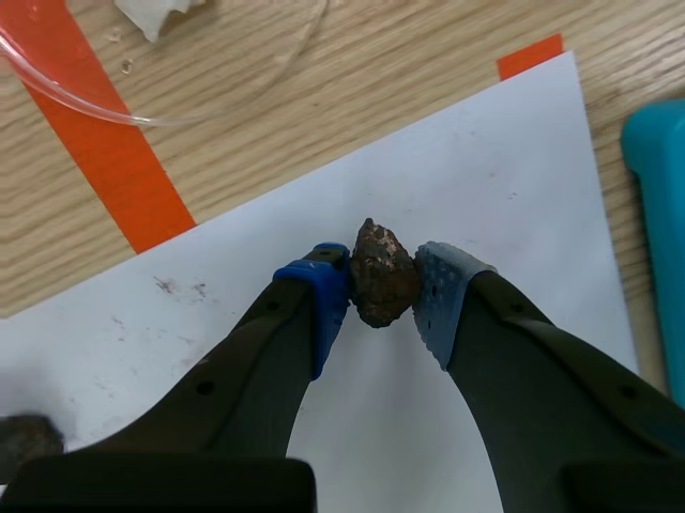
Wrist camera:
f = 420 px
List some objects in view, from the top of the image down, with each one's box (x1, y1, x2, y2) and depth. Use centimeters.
orange tape: [0, 0, 196, 253]; 11.5 cm
clear glass dish: [0, 0, 329, 125]; 10.9 cm
orange tape: [497, 34, 563, 80]; 11.7 cm
white paper sheet: [0, 53, 637, 513]; 12.8 cm
dark brown rock: [351, 218, 421, 328]; 13.0 cm
dark brown rock: [0, 415, 64, 484]; 12.9 cm

